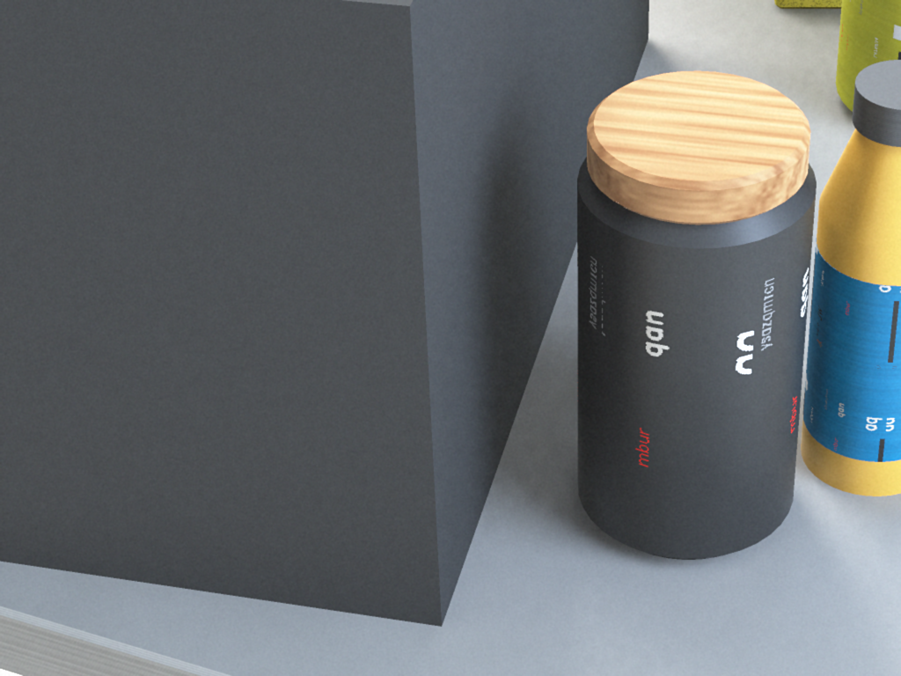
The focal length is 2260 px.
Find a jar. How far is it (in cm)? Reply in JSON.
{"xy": [692, 312], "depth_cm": 66.4}
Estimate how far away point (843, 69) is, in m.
0.936
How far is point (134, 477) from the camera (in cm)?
70.4
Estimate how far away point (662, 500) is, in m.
0.710
